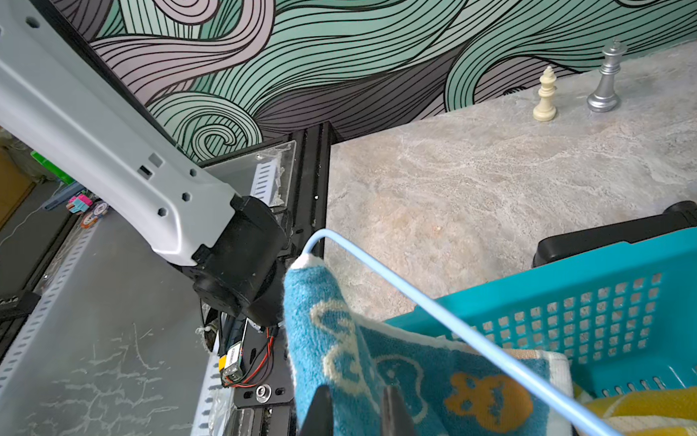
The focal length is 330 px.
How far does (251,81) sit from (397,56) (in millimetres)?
225

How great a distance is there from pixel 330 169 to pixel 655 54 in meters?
0.451

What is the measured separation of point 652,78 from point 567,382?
39.8cm

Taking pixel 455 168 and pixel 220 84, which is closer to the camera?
pixel 455 168

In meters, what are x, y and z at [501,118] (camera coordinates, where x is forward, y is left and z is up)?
(0.454, -0.208, 0.127)

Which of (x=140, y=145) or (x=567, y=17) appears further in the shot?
(x=567, y=17)

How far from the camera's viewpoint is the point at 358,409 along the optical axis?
0.277ft

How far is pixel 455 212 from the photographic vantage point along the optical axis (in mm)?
390

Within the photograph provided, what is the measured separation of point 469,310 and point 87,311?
55.2cm

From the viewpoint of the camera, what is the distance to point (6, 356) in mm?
504

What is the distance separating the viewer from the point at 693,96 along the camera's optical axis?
377mm

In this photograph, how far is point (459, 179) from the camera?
0.418m

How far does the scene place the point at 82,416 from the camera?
0.396m

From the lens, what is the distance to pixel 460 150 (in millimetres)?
443

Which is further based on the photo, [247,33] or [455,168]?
[247,33]

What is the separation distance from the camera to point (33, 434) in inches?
15.92

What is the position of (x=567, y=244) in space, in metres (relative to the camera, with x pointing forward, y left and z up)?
(0.288, -0.189, -0.022)

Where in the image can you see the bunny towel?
[407,374]

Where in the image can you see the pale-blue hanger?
(459, 328)
